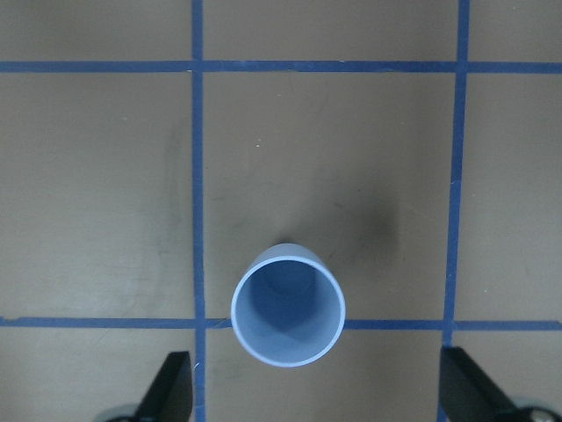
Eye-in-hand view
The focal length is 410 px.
- What's the distance from my viewpoint to pixel (494, 331)? I need it in meters.
- about 0.386 m
- the depth at pixel (377, 245)? I need it in meters.
- about 0.377 m
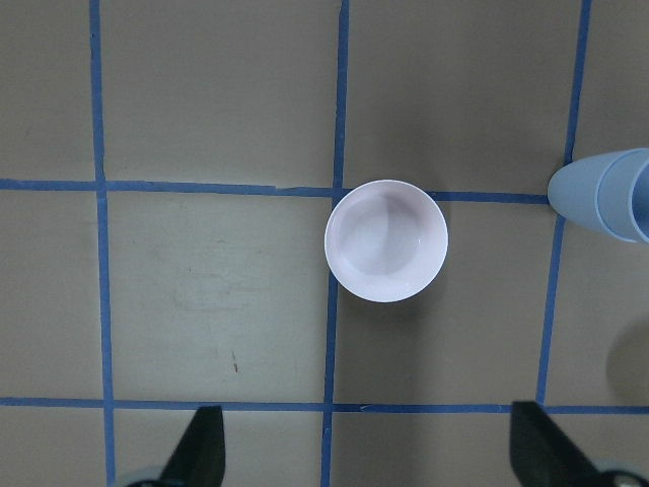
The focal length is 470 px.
- What's the distance from my viewpoint to pixel (31, 301)? I need it in meters.
- about 0.478 m
- the depth at pixel (127, 383)? I need it in meters.
- about 0.498 m
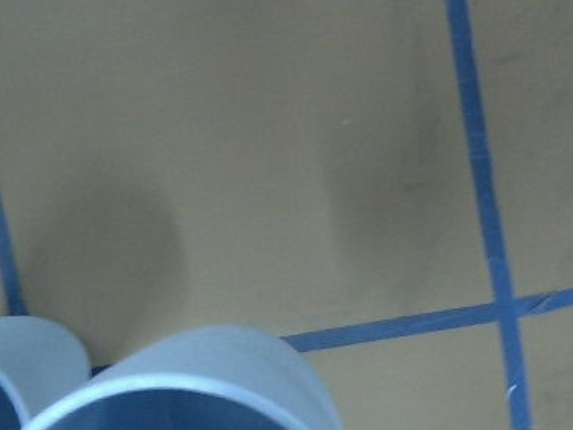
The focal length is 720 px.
- What's the distance from my viewpoint to pixel (123, 380)? I need it in meters.
- about 0.141 m
- the depth at pixel (41, 106)? I need it in meters.
- about 0.359 m
